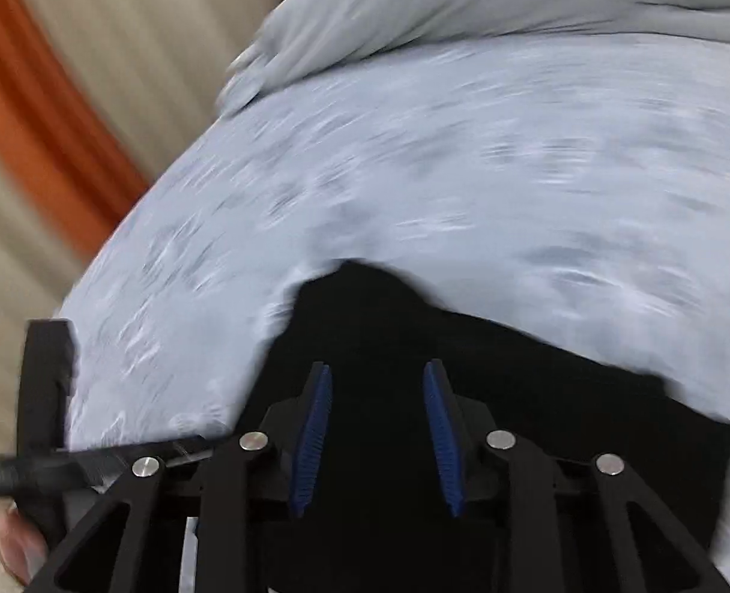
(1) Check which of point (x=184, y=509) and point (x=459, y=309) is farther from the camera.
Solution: point (x=459, y=309)
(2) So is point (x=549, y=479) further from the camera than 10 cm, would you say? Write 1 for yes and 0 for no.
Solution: 0
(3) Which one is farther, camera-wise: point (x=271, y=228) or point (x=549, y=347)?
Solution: point (x=271, y=228)
